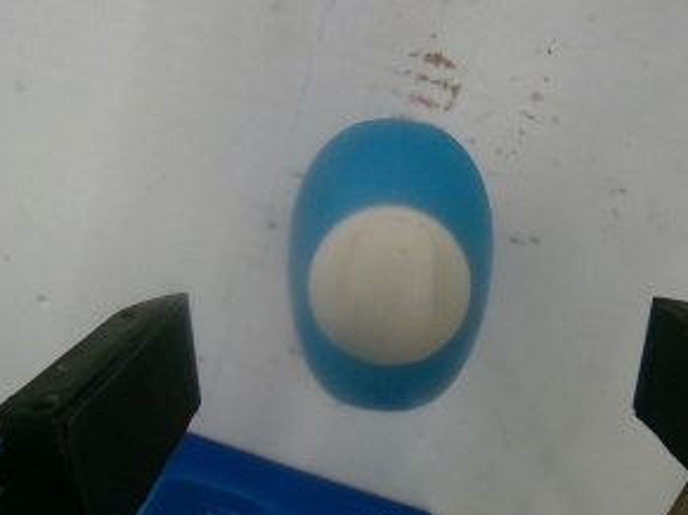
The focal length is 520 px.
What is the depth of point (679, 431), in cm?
8.6
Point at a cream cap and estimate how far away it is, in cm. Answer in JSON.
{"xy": [391, 284], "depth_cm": 10.0}
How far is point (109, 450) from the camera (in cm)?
6.9
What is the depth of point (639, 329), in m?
0.30
